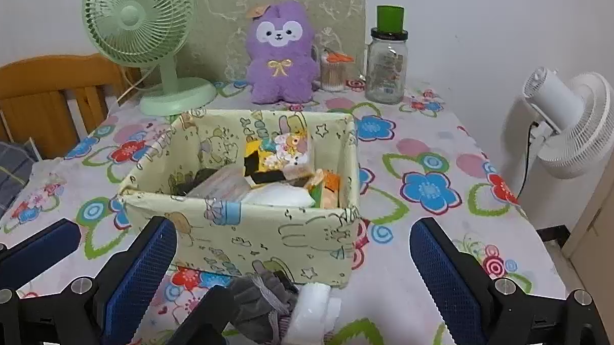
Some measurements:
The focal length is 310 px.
The real width of the purple plush toy is roughly 0.13 meters.
The nearer to the camera, of the purple plush toy and the pale yellow fabric box, is the pale yellow fabric box.
